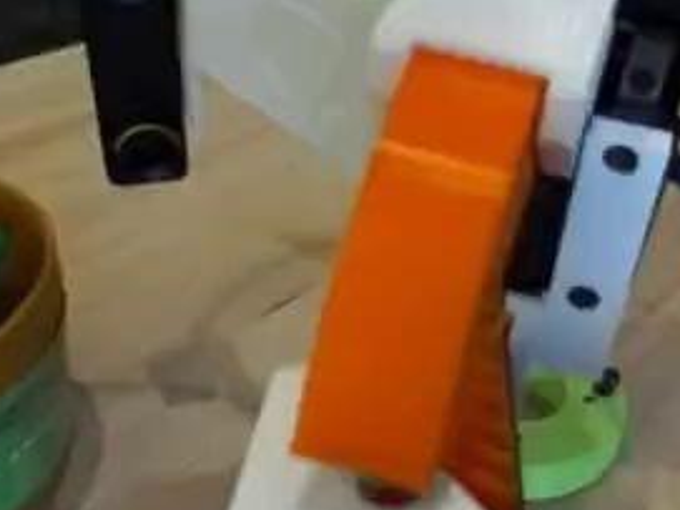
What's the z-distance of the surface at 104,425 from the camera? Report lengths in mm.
380 millimeters
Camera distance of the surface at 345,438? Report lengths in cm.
7.9 centimeters
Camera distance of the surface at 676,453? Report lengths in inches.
14.0 inches
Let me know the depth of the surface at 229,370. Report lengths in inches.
15.8 inches
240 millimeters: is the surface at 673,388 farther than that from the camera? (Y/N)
Y
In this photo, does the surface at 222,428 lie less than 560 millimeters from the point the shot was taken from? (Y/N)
Y
